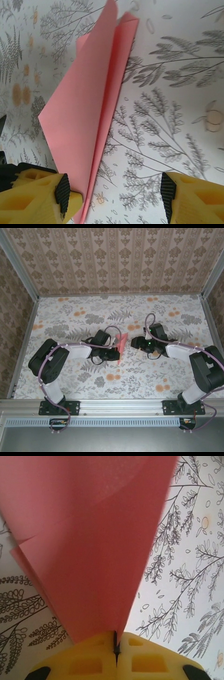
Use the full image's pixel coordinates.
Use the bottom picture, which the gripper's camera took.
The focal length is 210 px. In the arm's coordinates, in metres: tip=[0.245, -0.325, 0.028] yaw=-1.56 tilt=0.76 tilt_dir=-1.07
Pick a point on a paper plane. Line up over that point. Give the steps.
Paper plane: pixel (88, 531)
Where the gripper would land: (104, 636)
Offset right in the picture ≈ -0.007 m
Offset up in the picture ≈ 0.049 m
Picture right, in the arm's axes = (cos(yaw), sin(yaw)) = (cos(-1.56), sin(-1.56)) = (0.011, -1.000)
Picture up, in the arm's axes = (-sin(yaw), cos(yaw)) = (1.000, 0.011)
Move = offset right × picture right + offset up × picture up = -0.007 × (0.011, -1.000) + 0.049 × (1.000, 0.011) = (0.049, 0.008) m
Target = tip + move = (0.245, -0.325) + (0.049, 0.008) = (0.294, -0.317) m
Length of the move = √(0.049² + 0.008²) = 0.050 m
Lined up before moving (within 0.02 m)? 0.050 ≥ 0.02, so no
